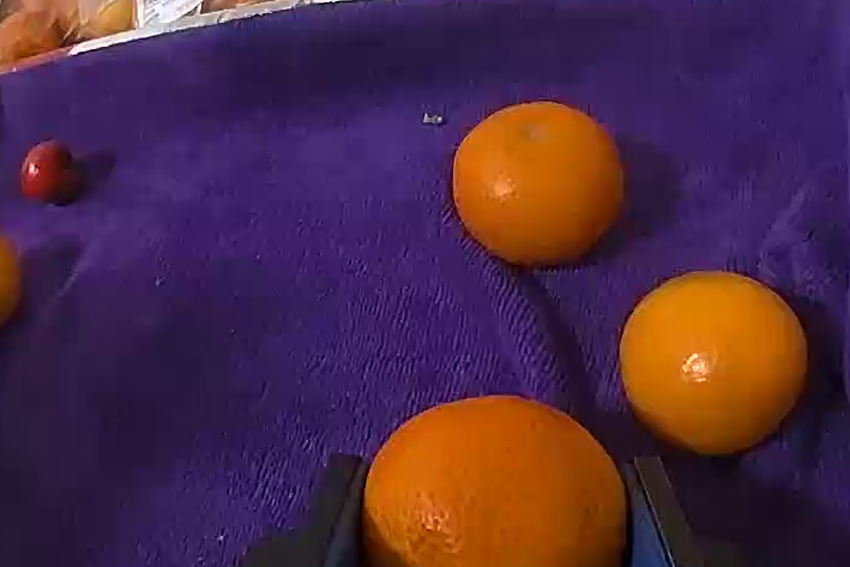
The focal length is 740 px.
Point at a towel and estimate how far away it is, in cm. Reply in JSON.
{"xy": [264, 279], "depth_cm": 18.9}
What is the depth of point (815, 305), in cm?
14.1
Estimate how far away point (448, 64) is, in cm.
21.2
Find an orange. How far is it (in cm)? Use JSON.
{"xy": [490, 501], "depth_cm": 9.7}
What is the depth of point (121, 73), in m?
0.238
